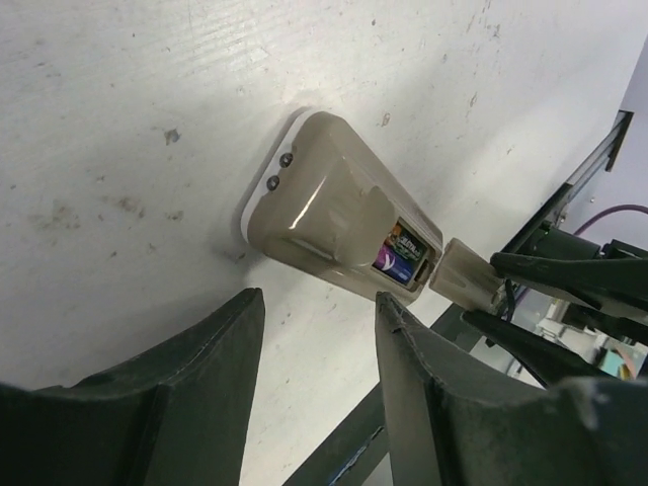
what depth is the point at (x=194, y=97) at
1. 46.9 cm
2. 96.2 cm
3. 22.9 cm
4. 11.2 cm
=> 4
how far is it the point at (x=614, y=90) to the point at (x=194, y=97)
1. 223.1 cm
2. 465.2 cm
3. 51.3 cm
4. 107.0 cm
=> 3
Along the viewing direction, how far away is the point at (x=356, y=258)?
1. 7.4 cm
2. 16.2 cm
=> 2
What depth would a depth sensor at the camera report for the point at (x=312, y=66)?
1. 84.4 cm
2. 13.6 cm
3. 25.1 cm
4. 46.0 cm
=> 2
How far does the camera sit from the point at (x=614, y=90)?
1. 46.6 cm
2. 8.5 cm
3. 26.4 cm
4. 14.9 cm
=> 1
